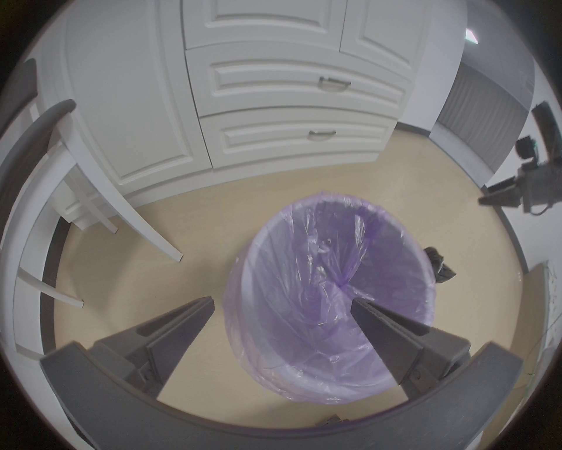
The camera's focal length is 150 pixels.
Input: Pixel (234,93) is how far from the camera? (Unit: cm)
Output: approximately 30.9 centimeters
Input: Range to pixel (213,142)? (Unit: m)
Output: approximately 0.408 meters
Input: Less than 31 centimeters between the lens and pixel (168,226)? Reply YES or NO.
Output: NO
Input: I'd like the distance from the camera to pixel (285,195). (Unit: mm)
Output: approximately 537 millimeters
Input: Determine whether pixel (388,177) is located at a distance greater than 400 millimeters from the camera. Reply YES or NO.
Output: YES
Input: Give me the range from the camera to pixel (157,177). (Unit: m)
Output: approximately 0.419 meters
